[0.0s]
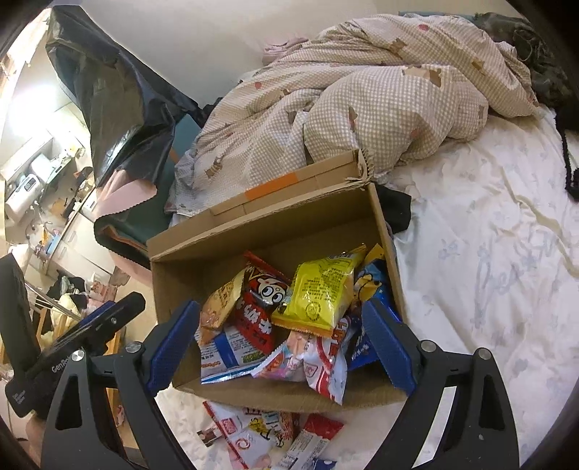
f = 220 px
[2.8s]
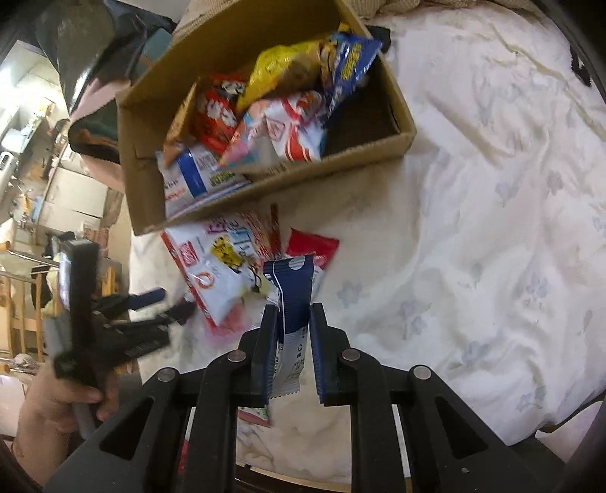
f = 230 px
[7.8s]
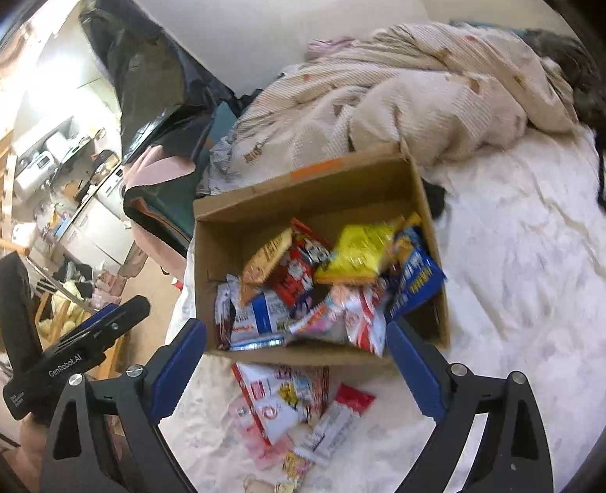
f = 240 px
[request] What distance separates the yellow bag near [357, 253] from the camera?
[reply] approx. 22.7cm
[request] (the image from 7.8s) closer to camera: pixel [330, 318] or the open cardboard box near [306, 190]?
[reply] pixel [330, 318]
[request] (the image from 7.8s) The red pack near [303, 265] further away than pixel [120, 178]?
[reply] no
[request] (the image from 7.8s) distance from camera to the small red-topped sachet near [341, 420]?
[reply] approx. 20.8cm
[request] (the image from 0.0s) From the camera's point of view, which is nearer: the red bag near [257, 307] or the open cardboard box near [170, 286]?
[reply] the red bag
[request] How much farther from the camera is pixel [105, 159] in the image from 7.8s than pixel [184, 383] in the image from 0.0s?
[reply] 180.8cm
